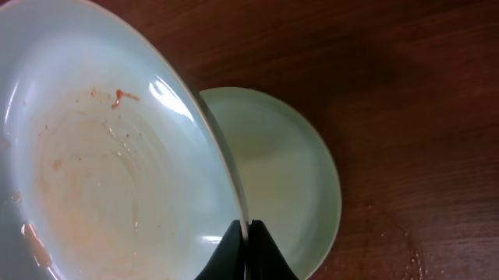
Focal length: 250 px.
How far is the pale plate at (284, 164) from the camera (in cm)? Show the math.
Real size ≈ 15.9 cm
Opposite edges: (251, 90), (321, 263)
Apparent size = √((321 - 251)² + (263 - 90)²) = 187 px
Depth = focal length · real size / apparent size = 250 · 15.9 / 187 = 21.3 cm
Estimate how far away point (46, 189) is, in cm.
15.3
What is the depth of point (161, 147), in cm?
12.8
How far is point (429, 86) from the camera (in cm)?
19.2
